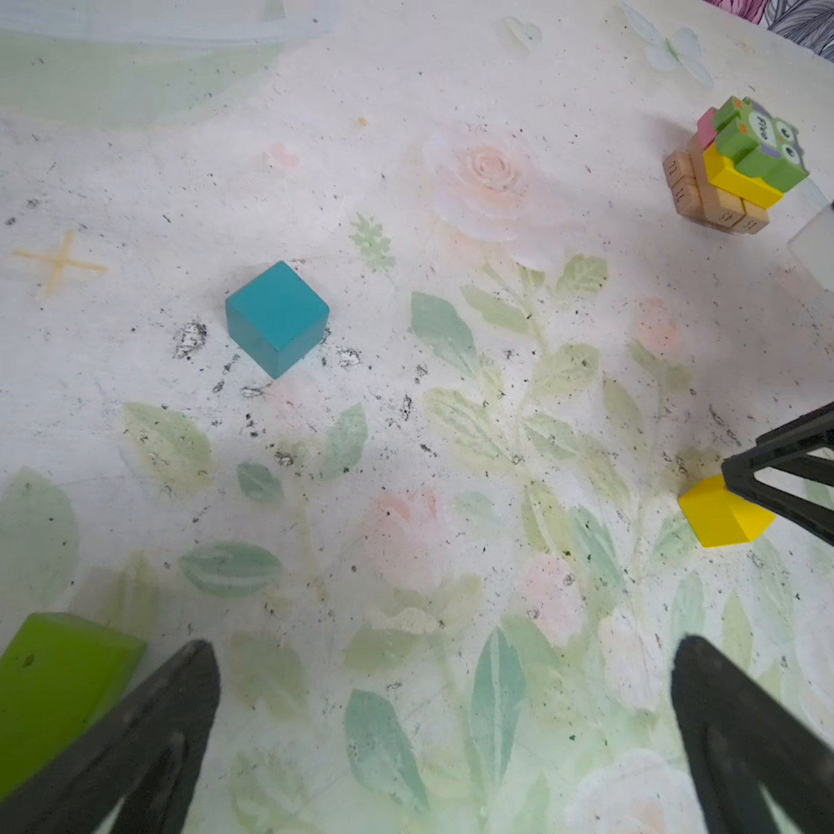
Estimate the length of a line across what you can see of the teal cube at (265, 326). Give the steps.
True span ≈ 3.9 cm
Endpoints: (242, 348), (310, 287)
Span in pixels = √((310 - 242)² + (348 - 287)²) = 91 px
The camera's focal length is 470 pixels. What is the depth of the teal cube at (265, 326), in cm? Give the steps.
Depth = focal length × true span / span in pixels = 470 × 3.9 / 91 = 20.1 cm
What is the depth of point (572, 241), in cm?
32.1
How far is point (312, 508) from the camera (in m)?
0.20
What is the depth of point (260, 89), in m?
0.27
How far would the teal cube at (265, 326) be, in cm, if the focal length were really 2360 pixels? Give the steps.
Depth = focal length × true span / span in pixels = 2360 × 3.9 / 91 = 101.1 cm
